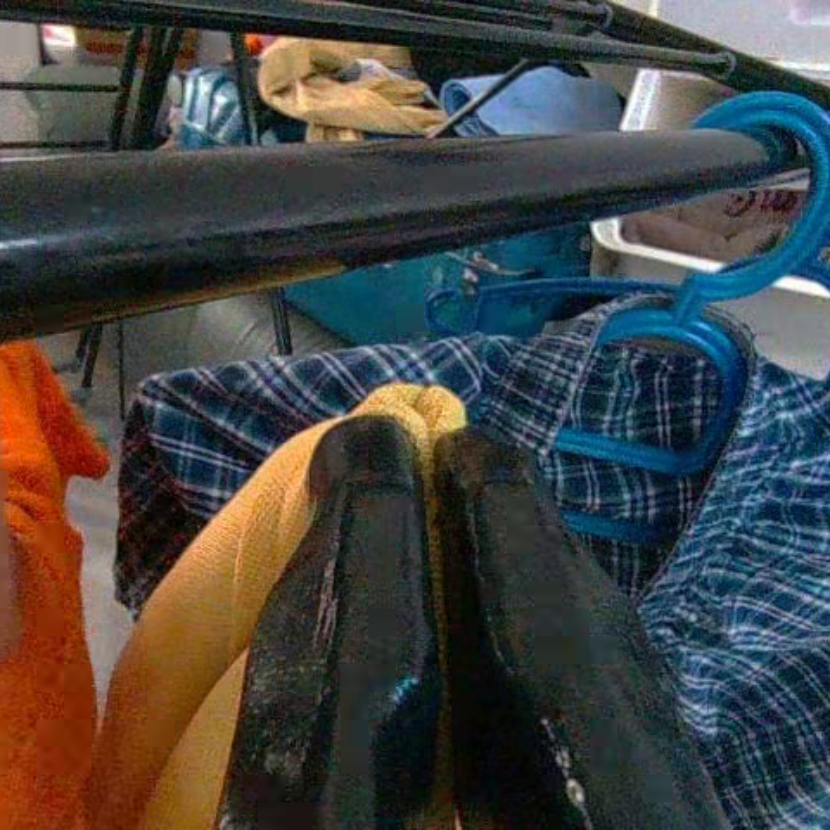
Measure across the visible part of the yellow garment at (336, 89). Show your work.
Actual size ~ 21.2 cm
Edge pixels: (260, 89), (426, 89)
Size in the image = 426 - 260 = 166 px
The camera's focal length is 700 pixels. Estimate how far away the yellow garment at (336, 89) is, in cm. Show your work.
Depth = focal length * actual size / size in the image = 700 * 21.2 / 166 = 89.4 cm
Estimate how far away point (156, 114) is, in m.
0.980
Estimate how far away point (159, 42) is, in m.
0.898
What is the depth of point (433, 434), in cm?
10.5
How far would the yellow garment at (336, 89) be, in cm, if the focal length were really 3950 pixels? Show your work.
Depth = focal length * actual size / size in the image = 3950 * 21.2 / 166 = 504.5 cm
